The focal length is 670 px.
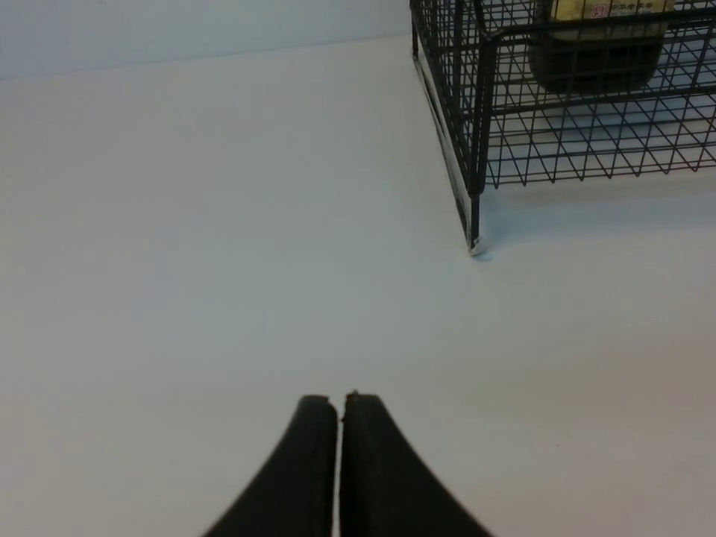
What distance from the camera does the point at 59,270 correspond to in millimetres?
369

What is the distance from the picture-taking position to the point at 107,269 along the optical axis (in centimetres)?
36.7

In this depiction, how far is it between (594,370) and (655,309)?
5.0 centimetres

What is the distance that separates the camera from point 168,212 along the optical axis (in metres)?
0.402

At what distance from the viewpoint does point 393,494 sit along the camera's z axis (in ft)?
0.271

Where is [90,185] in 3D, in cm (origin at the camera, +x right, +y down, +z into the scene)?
(-17.3, -5.4, 43.0)

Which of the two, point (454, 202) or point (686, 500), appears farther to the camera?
point (454, 202)

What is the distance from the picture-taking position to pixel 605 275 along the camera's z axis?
0.336 m

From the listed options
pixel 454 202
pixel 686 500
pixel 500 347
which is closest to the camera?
pixel 686 500

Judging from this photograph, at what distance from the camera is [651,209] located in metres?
0.371

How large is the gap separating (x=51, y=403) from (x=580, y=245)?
0.269 m

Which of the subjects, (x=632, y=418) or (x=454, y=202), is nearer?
(x=632, y=418)

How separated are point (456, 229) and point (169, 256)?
15.9 cm

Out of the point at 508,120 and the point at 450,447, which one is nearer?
the point at 450,447

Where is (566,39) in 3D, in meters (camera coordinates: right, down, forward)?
(0.107, -0.118, 0.355)

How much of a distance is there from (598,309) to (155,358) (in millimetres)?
209

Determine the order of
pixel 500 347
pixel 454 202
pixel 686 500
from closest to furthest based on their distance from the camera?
1. pixel 686 500
2. pixel 500 347
3. pixel 454 202

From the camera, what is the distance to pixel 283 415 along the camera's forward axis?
287 millimetres

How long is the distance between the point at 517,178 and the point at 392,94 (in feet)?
0.442

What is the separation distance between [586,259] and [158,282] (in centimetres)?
22.2

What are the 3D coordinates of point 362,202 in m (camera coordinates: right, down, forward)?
(0.002, -0.039, 0.395)

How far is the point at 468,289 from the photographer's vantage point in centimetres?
33.6

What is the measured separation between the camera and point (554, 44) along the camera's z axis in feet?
1.162
